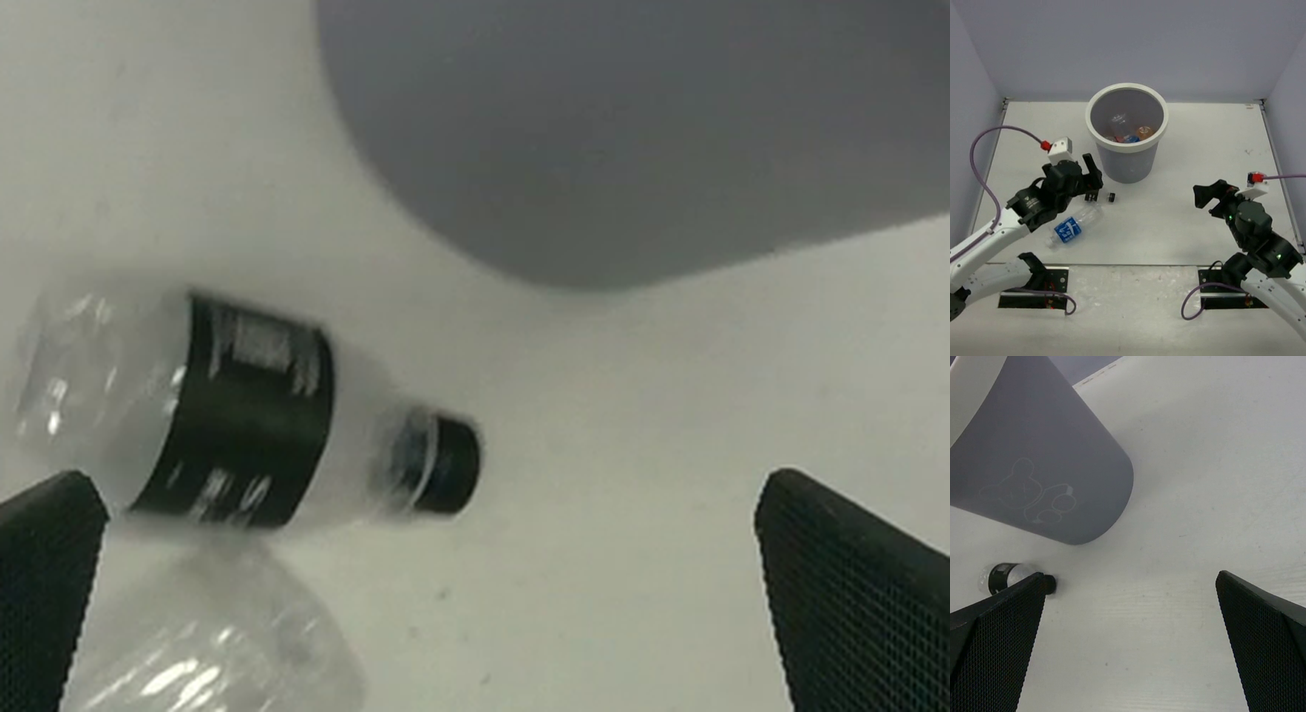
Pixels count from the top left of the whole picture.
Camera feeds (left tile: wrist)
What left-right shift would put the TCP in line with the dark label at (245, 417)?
Left by 5 cm
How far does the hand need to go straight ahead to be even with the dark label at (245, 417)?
About 10 cm
